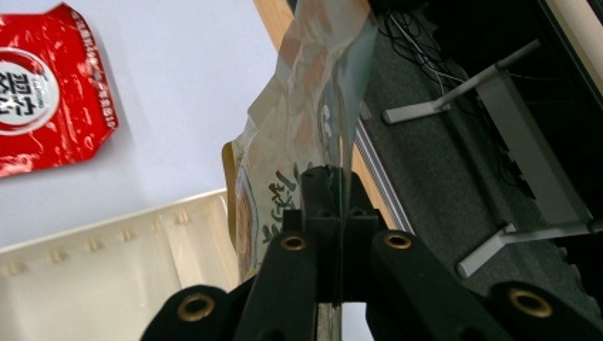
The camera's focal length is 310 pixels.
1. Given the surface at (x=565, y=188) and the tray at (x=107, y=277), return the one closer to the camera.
The tray at (x=107, y=277) is in front.
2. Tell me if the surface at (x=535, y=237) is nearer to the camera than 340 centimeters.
yes
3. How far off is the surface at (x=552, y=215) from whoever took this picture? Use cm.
About 136.7 centimeters from the camera.
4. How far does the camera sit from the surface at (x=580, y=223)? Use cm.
The depth is 126.0 centimeters.
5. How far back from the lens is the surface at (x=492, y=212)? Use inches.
The camera is 64.4 inches from the surface at (x=492, y=212).
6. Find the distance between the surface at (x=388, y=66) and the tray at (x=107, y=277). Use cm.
Straight line: 164.3 centimeters.
